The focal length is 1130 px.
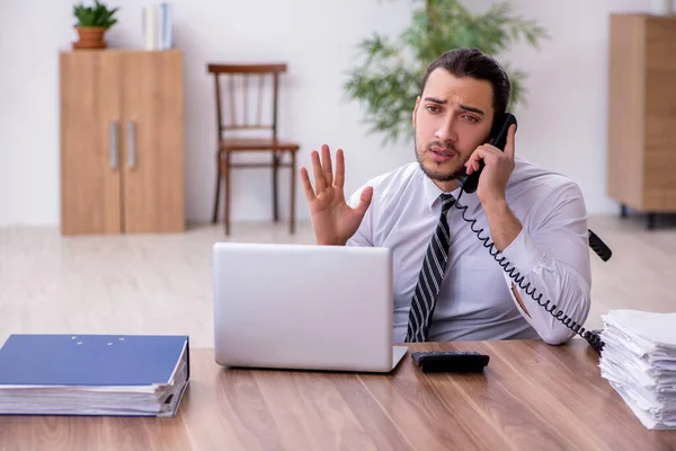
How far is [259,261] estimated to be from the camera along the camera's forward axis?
1905 millimetres

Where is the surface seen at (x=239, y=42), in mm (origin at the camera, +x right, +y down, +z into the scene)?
(-589, -1093, 6742)

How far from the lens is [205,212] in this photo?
692 centimetres

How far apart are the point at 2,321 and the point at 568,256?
2.96 m

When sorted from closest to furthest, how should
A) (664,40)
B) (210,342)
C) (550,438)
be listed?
(550,438) < (210,342) < (664,40)

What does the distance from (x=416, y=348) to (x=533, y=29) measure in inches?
195

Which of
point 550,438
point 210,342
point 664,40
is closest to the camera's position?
point 550,438

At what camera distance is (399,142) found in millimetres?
6910

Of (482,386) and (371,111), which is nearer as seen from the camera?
(482,386)

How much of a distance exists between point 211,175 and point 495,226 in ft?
15.5

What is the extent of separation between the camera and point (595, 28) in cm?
695

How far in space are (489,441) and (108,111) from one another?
506 centimetres

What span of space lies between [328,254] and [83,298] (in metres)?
3.34

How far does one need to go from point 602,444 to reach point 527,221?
0.86 metres

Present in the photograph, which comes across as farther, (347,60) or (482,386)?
(347,60)

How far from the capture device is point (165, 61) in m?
6.40

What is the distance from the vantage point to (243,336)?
1.96 m

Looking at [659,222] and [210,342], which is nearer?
[210,342]

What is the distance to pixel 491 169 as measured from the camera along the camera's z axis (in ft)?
7.58

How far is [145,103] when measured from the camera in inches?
252

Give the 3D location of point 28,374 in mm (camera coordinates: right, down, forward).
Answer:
(-494, 239, 1806)

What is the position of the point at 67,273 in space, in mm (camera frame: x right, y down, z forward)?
(-1321, 234, 5508)

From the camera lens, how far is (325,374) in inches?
77.0
